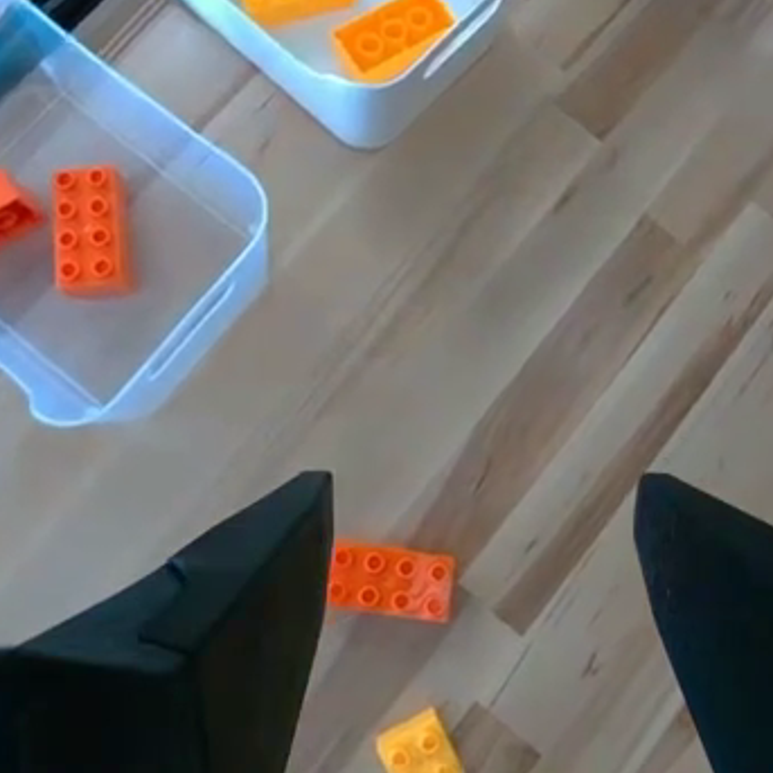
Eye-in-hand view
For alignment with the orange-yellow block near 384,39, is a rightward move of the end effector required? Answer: No
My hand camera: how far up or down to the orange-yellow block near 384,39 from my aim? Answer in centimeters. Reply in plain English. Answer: Estimate: 9.6 centimetres up.
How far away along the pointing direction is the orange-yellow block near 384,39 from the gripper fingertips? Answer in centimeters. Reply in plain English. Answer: About 33.8 centimetres.
